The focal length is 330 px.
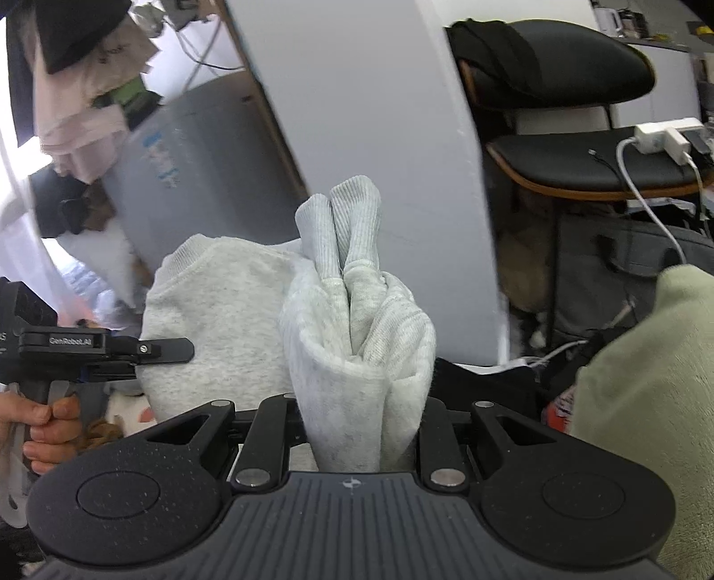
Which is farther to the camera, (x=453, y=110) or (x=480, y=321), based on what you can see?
(x=480, y=321)

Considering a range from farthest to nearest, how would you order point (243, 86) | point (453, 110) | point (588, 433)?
point (243, 86) → point (453, 110) → point (588, 433)

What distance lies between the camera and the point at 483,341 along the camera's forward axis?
1.643 feet

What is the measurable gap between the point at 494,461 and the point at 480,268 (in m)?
0.40

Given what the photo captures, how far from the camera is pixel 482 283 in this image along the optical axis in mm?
439

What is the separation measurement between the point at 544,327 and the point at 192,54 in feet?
4.17

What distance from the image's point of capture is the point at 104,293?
3.097 ft

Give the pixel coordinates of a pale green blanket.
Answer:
(647, 402)

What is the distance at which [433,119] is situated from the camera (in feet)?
1.06

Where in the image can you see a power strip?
(661, 136)

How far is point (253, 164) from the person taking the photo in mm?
781

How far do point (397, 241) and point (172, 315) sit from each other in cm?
31.2

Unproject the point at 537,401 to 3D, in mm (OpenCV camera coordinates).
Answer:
(264, 145, 419)

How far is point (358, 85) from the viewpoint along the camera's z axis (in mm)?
324

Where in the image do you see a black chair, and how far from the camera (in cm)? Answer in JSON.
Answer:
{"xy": [580, 156], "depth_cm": 36.0}

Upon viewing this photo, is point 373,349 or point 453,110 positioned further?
point 453,110

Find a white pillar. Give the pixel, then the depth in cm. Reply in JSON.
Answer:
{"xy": [379, 112], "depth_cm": 33.9}

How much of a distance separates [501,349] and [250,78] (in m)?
0.83

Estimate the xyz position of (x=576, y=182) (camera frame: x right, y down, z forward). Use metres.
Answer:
(0.310, -0.169, 0.373)

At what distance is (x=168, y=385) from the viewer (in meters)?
0.21

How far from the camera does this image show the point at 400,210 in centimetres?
41.7
